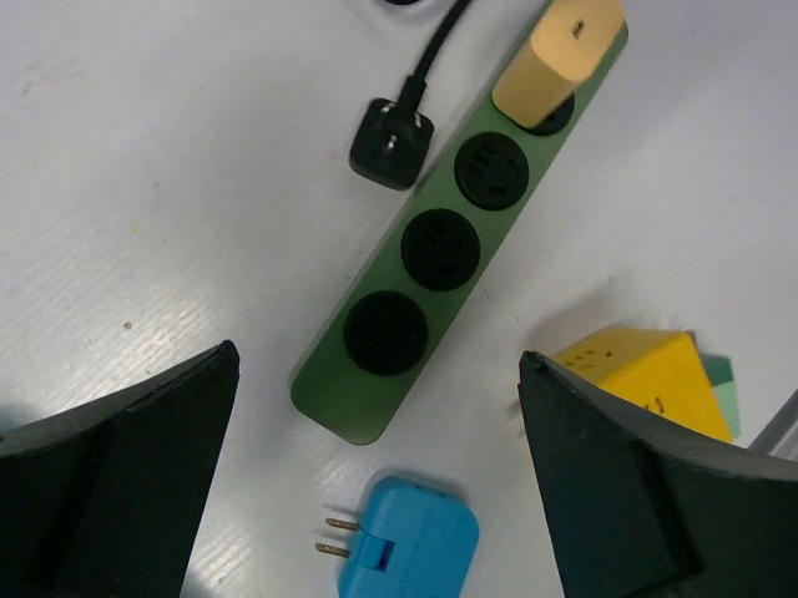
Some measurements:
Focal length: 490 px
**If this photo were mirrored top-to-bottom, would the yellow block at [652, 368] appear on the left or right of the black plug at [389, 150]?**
right

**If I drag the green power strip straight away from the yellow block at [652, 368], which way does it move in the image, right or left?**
left

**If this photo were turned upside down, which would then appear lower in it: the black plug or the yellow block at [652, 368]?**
the black plug

